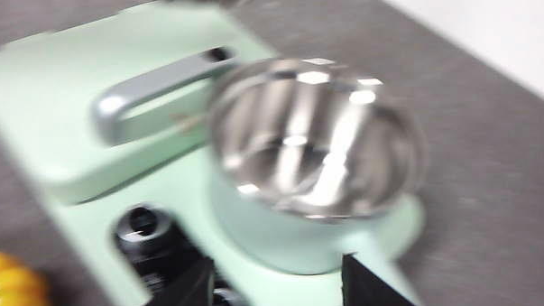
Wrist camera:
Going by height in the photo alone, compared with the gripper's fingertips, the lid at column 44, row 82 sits higher.
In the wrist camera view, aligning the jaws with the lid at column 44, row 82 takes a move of 0.195 m to the left and 0.018 m up.
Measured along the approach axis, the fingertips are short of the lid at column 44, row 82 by 0.243 m.
